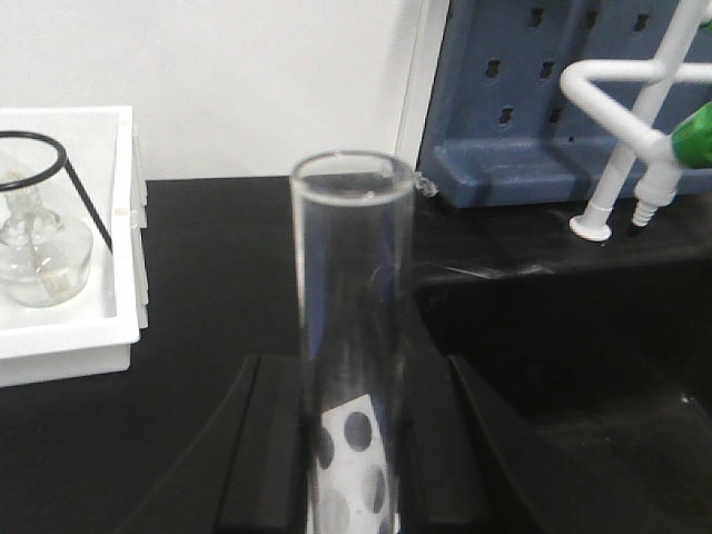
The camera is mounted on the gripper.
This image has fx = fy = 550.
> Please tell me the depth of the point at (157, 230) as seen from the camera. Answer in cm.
The camera is 54.2 cm from the point at (157, 230).
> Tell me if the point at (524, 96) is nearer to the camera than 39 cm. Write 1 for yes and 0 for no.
0
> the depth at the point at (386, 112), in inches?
I'd say 25.3 in.
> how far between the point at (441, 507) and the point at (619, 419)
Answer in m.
Somewhere around 0.779 m.
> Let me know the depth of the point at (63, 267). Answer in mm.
429 mm.
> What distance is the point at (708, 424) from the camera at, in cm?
Its depth is about 75.4 cm.
